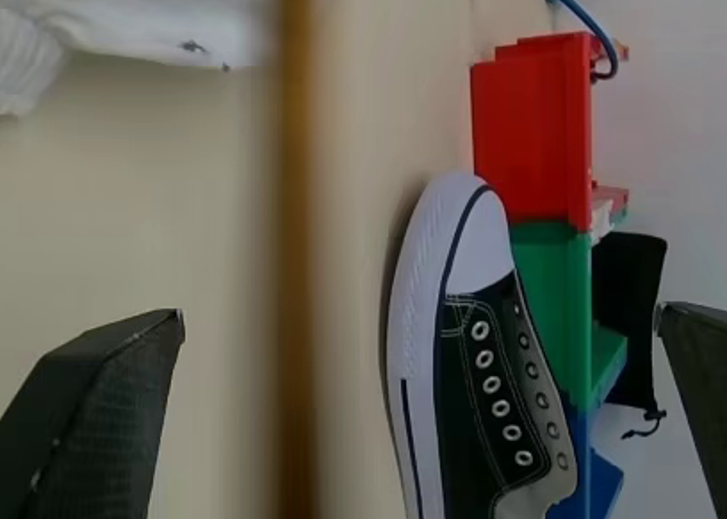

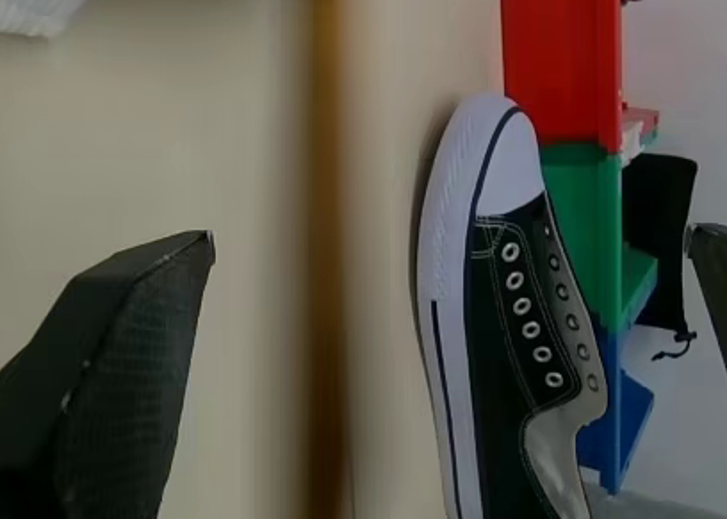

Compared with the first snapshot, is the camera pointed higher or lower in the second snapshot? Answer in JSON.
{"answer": "lower"}

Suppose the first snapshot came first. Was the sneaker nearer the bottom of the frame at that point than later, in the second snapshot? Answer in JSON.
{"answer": "yes"}

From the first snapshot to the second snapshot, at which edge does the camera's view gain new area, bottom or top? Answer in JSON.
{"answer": "bottom"}

